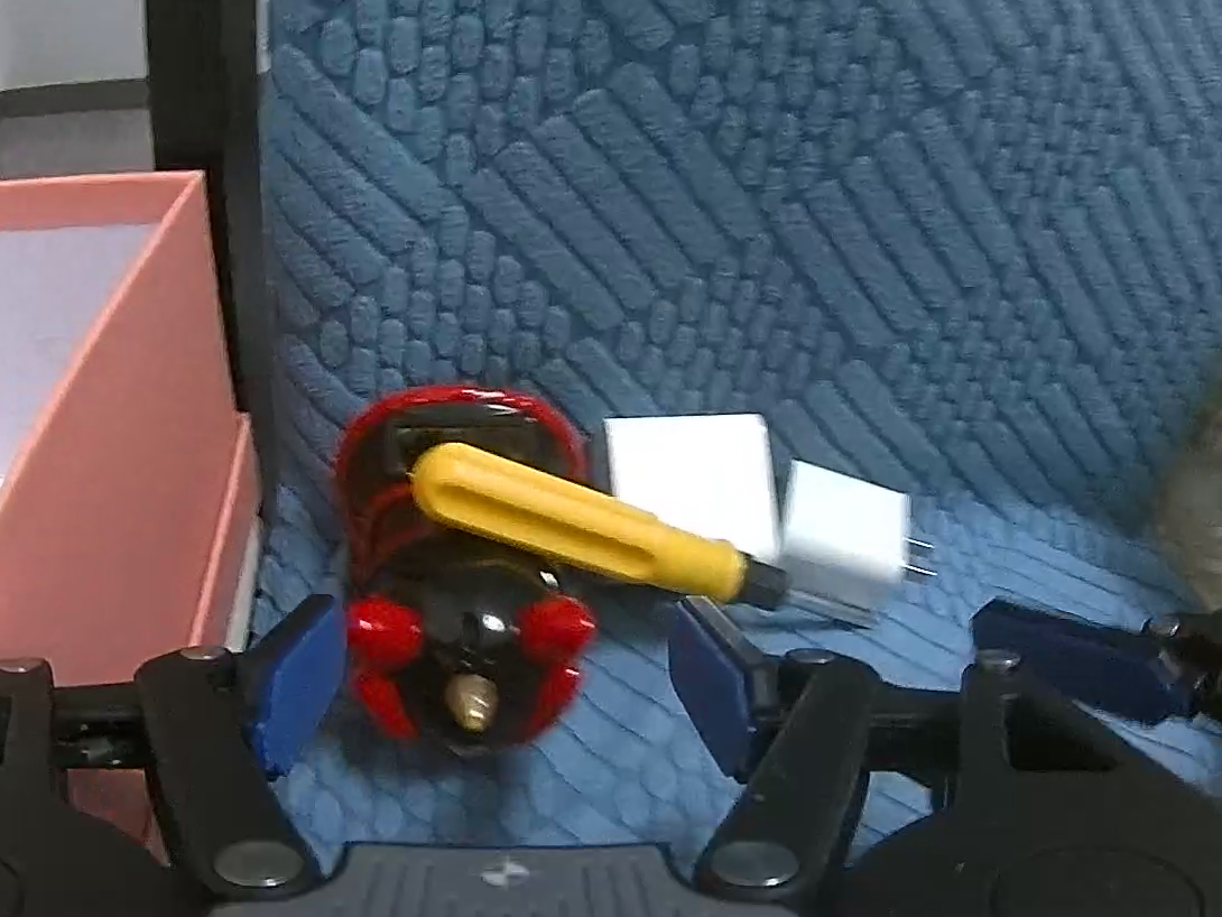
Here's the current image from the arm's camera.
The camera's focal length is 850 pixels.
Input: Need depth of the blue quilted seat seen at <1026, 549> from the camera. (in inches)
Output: 11.7 in
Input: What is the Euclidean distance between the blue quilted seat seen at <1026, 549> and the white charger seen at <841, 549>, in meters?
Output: 0.108 m
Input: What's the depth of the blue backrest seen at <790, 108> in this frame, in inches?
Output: 8.7 in
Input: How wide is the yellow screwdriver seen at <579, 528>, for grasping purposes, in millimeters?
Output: 20 mm
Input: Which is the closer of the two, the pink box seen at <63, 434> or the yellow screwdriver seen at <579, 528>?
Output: The pink box
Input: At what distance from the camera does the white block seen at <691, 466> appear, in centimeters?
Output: 27.1 cm
